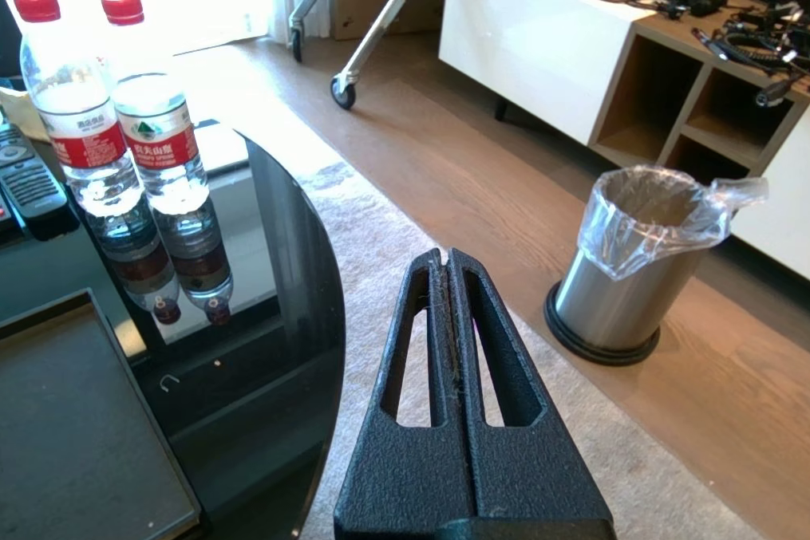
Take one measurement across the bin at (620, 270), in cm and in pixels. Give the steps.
Real span ≈ 37.2 cm
Edges: (565, 345), (690, 177)
Apparent span = √((690 - 565)² + (345 - 177)²) = 209 px
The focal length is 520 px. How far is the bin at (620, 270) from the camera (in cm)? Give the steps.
Distance = focal length · real span / apparent span = 520 · 37.2 / 209 = 92.6 cm
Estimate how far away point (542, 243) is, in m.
1.244
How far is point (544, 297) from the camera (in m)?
1.124
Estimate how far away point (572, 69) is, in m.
1.272
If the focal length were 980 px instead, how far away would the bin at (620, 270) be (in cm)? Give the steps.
Distance = focal length · real span / apparent span = 980 · 37.2 / 209 = 174.4 cm
